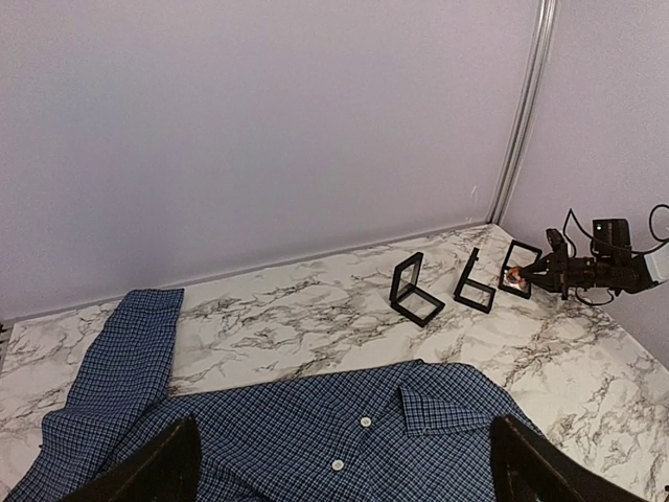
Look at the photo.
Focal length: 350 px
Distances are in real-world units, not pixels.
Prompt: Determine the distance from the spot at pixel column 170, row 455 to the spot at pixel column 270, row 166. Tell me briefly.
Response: 0.533m

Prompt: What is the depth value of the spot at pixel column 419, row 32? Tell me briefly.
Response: It's about 0.533m away.

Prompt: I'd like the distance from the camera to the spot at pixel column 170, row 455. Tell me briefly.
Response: 0.075m, roughly.

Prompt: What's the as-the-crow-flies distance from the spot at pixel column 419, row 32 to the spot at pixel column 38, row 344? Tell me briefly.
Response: The distance is about 0.842m.

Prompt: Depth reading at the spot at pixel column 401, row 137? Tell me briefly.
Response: About 0.646m from the camera.

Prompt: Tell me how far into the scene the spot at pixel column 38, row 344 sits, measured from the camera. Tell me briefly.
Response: The spot at pixel column 38, row 344 sits about 0.415m away.

